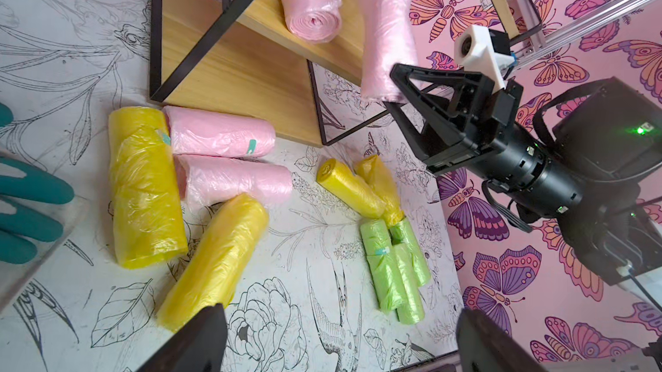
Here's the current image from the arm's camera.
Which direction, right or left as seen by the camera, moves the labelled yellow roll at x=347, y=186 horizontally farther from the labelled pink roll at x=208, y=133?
right
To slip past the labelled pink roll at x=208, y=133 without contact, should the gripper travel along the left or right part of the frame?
right
